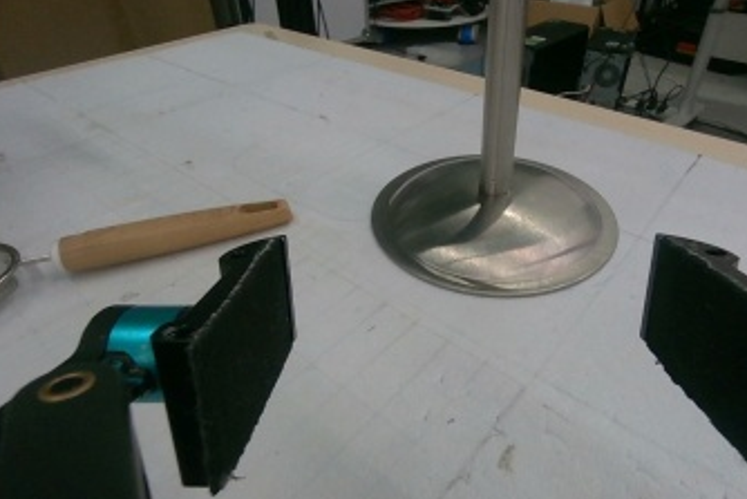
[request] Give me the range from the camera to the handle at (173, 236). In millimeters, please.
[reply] The camera is separated from the handle at (173, 236) by 266 millimeters.
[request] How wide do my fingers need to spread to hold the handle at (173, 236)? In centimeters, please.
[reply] To grasp the handle at (173, 236), the gripper must open about 2.0 centimeters.
